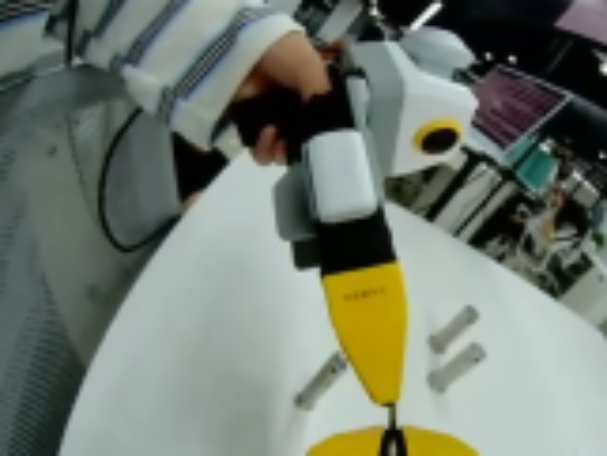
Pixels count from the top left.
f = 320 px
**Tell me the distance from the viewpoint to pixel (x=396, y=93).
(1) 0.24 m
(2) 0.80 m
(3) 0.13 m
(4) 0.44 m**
3

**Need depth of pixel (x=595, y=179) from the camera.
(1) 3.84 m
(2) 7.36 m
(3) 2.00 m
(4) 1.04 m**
1

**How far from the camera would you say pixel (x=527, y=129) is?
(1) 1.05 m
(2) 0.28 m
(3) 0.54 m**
3

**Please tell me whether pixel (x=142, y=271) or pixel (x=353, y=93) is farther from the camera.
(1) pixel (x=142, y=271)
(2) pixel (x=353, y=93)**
1

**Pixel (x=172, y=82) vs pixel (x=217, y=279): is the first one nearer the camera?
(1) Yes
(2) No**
1

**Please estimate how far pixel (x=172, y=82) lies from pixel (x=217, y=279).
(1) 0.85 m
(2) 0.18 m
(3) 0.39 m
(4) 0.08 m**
2

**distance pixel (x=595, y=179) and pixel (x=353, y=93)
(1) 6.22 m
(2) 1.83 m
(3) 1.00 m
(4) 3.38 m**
1

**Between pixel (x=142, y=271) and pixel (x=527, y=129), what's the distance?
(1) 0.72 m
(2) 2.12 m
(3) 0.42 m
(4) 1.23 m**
1

